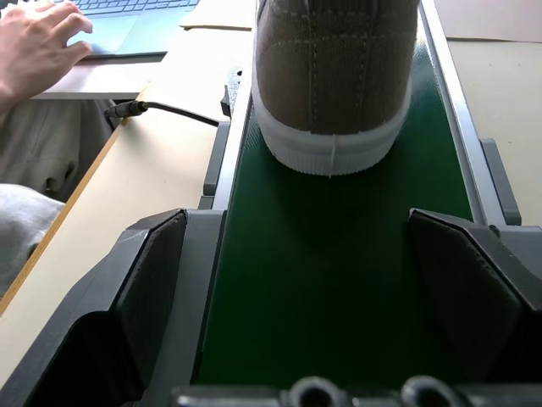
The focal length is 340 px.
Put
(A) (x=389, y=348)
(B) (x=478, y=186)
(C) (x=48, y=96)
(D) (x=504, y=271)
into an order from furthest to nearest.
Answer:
(C) (x=48, y=96) > (B) (x=478, y=186) > (A) (x=389, y=348) > (D) (x=504, y=271)

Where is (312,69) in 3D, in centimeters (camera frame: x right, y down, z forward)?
(1.1, -3.4, 8.4)

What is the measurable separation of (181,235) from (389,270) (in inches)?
2.38

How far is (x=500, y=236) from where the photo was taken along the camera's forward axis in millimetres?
92

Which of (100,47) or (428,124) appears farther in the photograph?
(100,47)

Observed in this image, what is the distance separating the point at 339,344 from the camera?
86mm

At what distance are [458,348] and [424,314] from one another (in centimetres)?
1.4

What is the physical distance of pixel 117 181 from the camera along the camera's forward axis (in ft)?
0.718

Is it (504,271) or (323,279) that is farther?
(323,279)

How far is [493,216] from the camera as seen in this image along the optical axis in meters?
0.099

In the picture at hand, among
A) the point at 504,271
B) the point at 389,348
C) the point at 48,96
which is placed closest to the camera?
the point at 504,271

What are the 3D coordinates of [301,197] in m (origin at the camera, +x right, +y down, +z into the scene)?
(0.010, -0.002, 0.111)

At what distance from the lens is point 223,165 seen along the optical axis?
12.0 centimetres

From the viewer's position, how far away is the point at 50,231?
0.664 ft

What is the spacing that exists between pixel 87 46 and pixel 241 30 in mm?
244

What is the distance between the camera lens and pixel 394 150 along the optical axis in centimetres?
11.7

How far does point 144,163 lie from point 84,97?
0.867ft

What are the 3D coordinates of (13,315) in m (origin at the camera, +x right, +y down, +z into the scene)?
(-0.136, 0.059, 0.174)

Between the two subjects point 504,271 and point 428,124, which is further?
point 428,124

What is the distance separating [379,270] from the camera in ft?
0.315

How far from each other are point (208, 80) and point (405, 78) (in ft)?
0.604

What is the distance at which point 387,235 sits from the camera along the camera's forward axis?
0.333 feet

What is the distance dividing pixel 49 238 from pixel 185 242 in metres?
0.149
